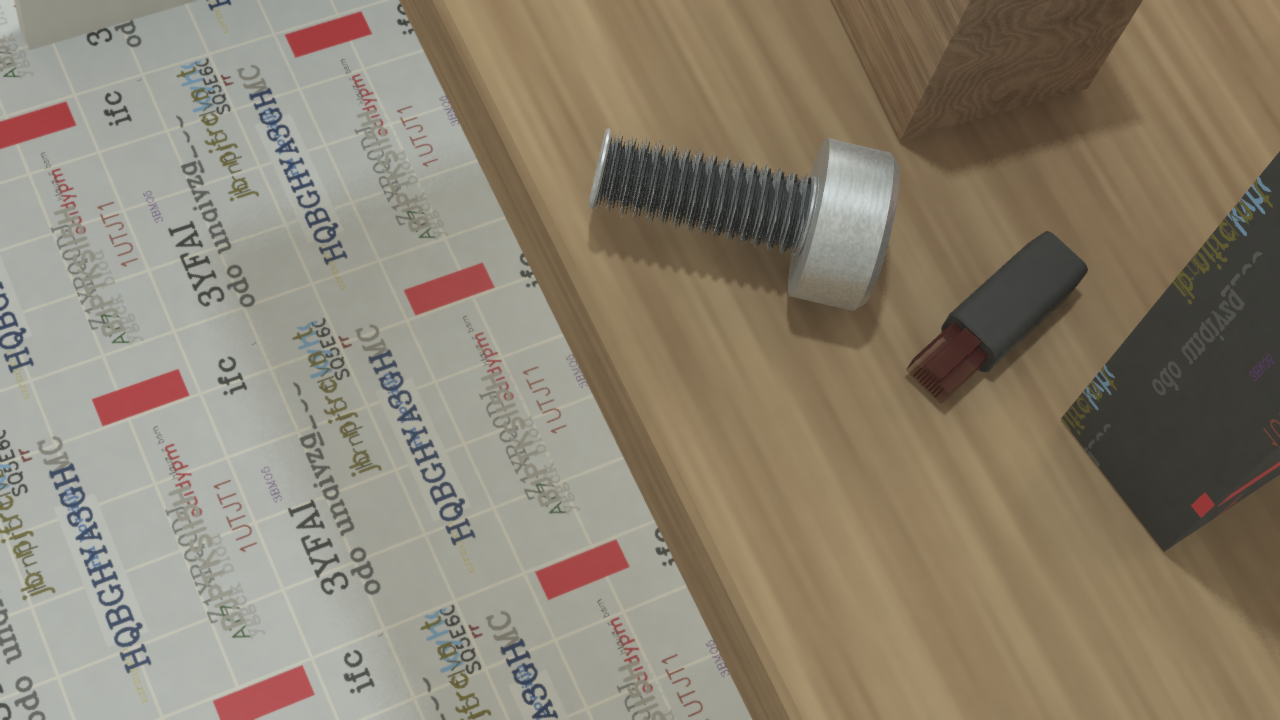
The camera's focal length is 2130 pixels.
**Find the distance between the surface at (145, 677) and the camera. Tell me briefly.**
Somewhere near 128.2 cm.

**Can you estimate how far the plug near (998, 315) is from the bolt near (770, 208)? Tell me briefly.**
Roughly 6.1 cm in a straight line.

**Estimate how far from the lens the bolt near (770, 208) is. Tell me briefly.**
About 49.1 cm.

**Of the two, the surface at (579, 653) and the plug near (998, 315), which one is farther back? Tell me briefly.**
I'd go with the surface at (579, 653).

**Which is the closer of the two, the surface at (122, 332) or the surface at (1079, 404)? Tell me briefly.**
The surface at (1079, 404), I think.

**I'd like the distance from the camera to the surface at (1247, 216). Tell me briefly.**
It's about 41.1 cm away.

